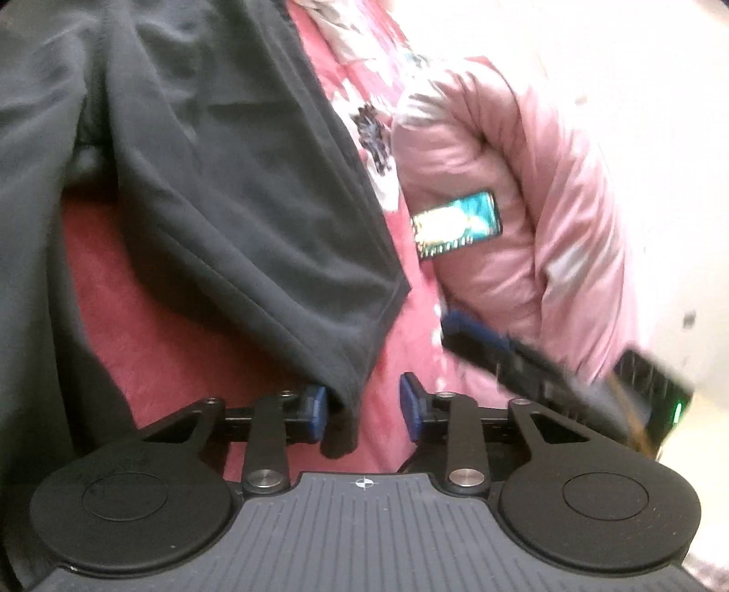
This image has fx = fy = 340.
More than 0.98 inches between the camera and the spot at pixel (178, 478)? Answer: yes
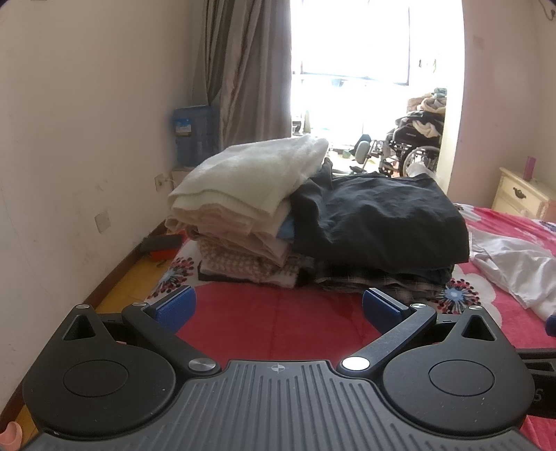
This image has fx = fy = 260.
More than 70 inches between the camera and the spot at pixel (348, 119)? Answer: yes
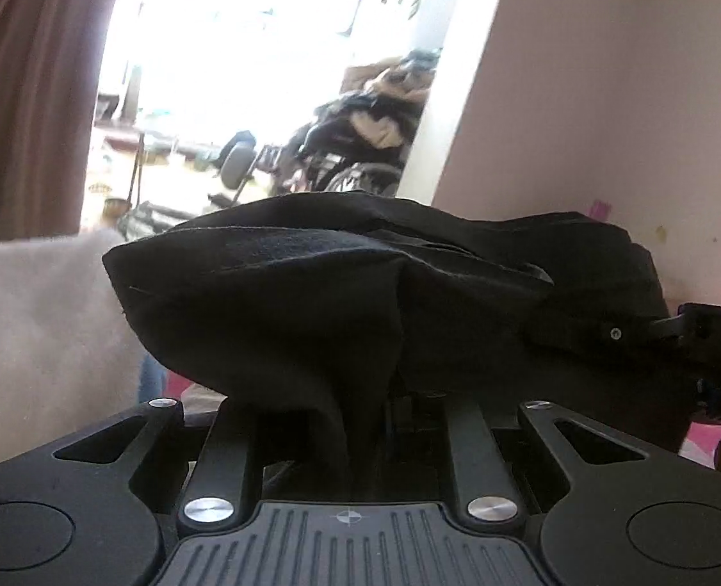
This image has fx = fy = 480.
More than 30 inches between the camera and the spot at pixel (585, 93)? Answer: yes
